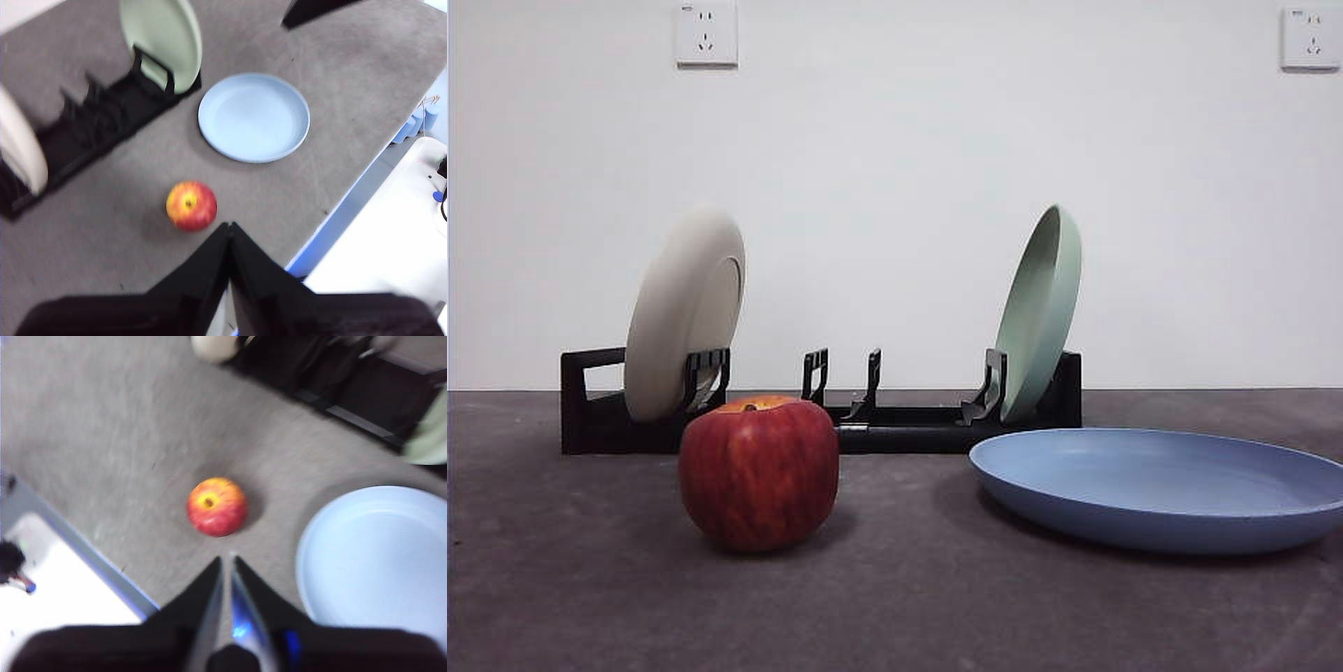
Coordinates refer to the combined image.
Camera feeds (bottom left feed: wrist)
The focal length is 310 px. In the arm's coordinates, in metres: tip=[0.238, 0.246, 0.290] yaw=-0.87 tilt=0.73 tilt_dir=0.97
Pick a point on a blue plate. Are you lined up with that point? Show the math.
Blue plate: pixel (377, 560)
Spot straight below the gripper: (278, 595)
Offset right in the picture ≈ 0.115 m
Offset up in the picture ≈ 0.039 m
Picture right, in the arm's axes = (cos(yaw), sin(yaw)) = (cos(-0.87), sin(-0.87)) = (0.645, -0.764)
Picture up, in the arm's axes = (-sin(yaw), cos(yaw)) = (0.764, 0.645)
Move = offset right · picture right + offset up · picture up = 0.115 · (0.645, -0.764) + 0.039 · (0.764, 0.645) = (0.104, -0.063) m
Goal = tip + move = (0.238, 0.246) + (0.104, -0.063) = (0.342, 0.183) m
Length of the move = √(0.104² + (-0.063)²) = 0.122 m
Lined up (within 0.02 m)? 0.122 ≥ 0.02, so no
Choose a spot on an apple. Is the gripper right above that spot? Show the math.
Apple: pixel (217, 506)
Spot straight below the gripper: (278, 595)
Offset right in the picture ≈ -0.061 m
Offset up in the picture ≈ 0.096 m
Picture right, in the arm's axes = (cos(yaw), sin(yaw)) = (cos(-0.87), sin(-0.87)) = (0.645, -0.764)
Picture up, in the arm's axes = (-sin(yaw), cos(yaw)) = (0.764, 0.645)
Move = offset right · picture right + offset up · picture up = -0.061 · (0.645, -0.764) + 0.096 · (0.764, 0.645) = (0.034, 0.109) m
Goal = tip + move = (0.238, 0.246) + (0.034, 0.109) = (0.272, 0.355) m
Length of the move = √(0.034² + 0.109²) = 0.114 m
Lined up (within 0.02 m)? 0.114 ≥ 0.02, so no
